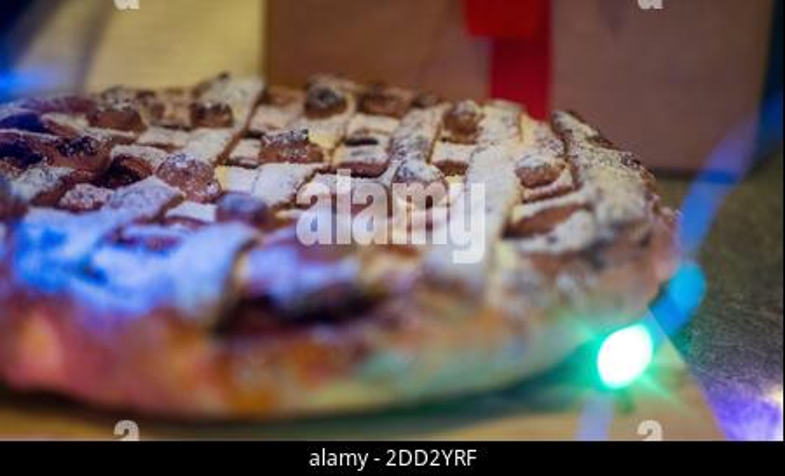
The longest measurement of the raisin at x=288, y=147 is around 2.1cm.
